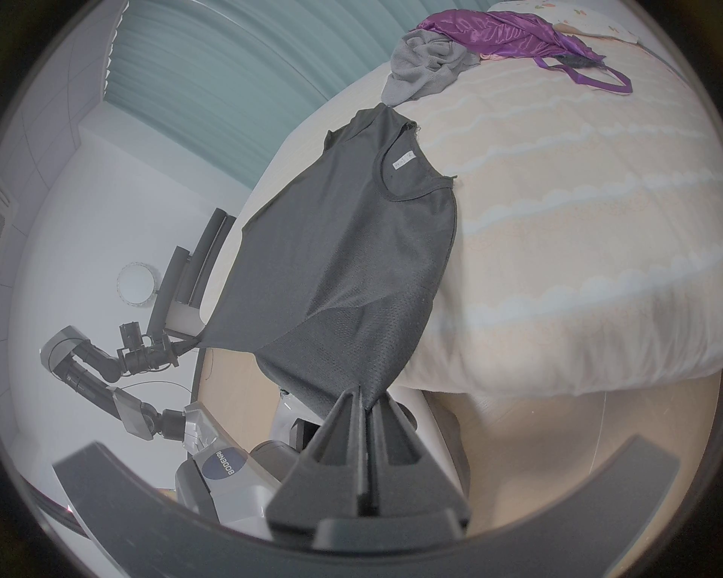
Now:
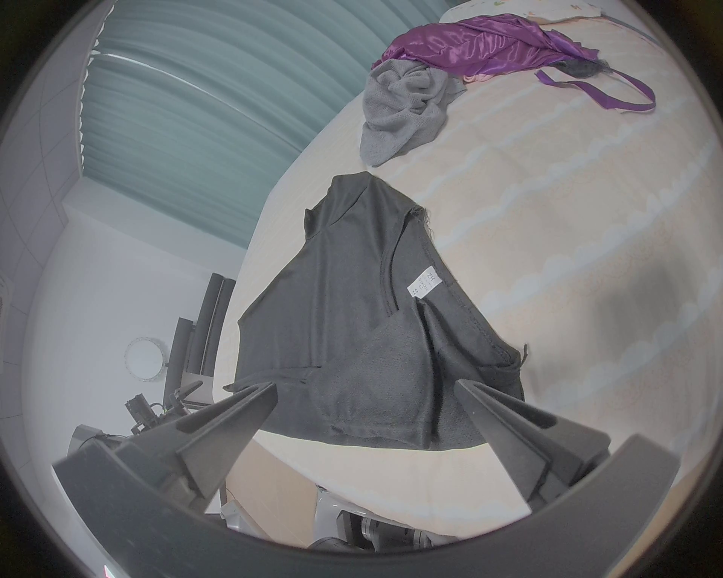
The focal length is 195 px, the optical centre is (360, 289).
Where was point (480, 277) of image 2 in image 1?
[444, 158]
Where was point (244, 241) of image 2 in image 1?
[250, 180]
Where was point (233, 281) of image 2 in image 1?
[234, 218]
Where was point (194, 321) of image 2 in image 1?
[191, 252]
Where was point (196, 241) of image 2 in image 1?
[205, 172]
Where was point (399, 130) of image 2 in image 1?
[415, 81]
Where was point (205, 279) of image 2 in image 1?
[208, 213]
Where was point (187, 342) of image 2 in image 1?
[181, 272]
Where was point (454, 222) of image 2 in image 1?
[436, 133]
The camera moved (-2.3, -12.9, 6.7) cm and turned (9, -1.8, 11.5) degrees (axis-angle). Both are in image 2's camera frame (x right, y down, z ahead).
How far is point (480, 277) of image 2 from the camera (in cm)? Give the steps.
Same point in image 1: (444, 158)
Lens distortion: too large to triangulate
Estimated depth ≈ 14.4 cm
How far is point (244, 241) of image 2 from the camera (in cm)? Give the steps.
Same point in image 1: (250, 180)
Lens distortion: too large to triangulate
Estimated depth ≈ 225.4 cm
